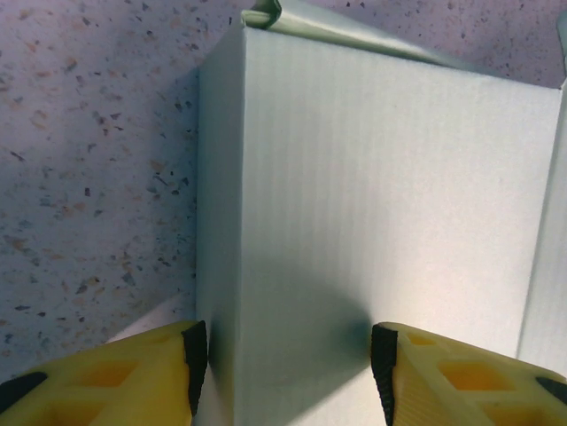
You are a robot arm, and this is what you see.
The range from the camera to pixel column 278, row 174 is 7.6 centimeters.
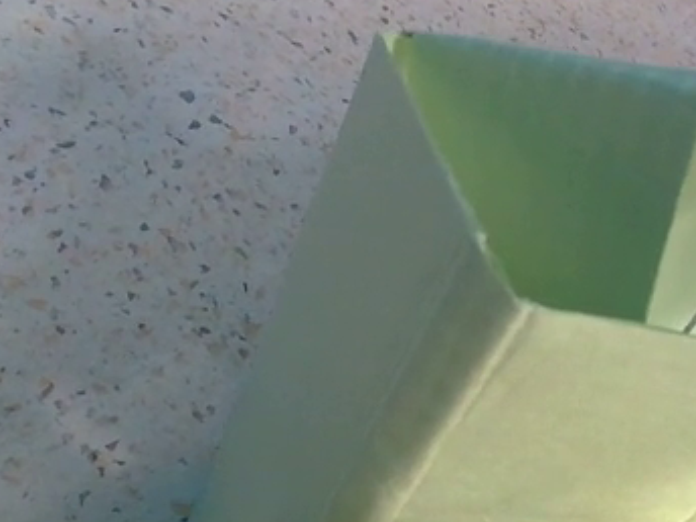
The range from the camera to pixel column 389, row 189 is 8.9 centimeters.
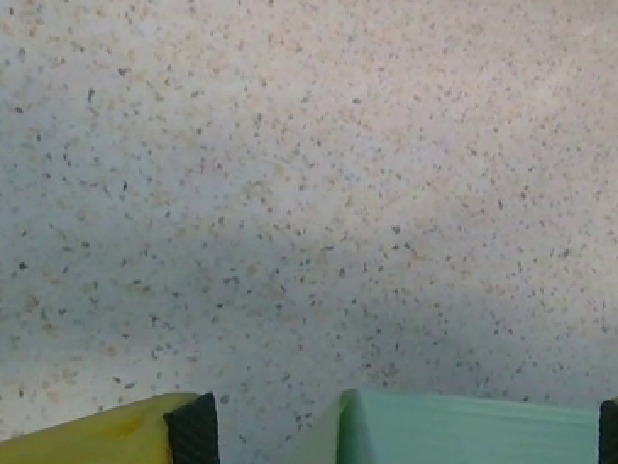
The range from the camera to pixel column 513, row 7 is 42.6 centimeters.
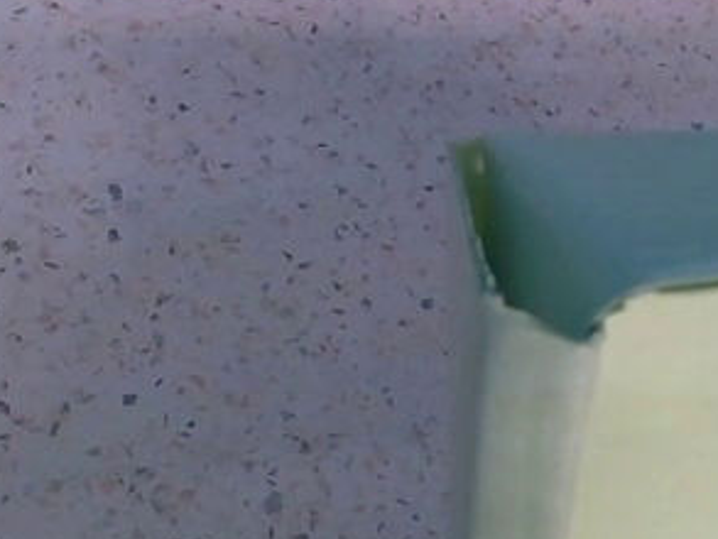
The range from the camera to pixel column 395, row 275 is 24.2 centimeters.
